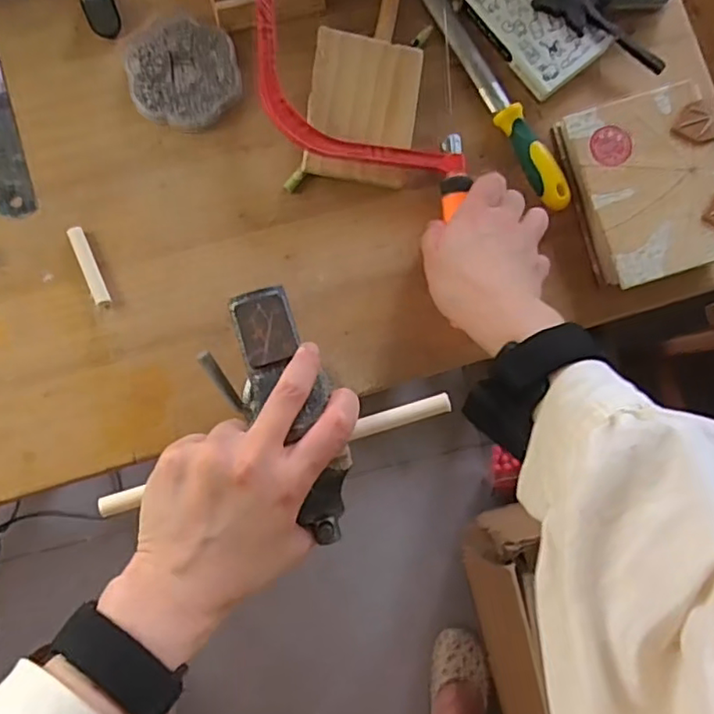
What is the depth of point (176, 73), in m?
0.43
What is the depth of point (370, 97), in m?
0.42
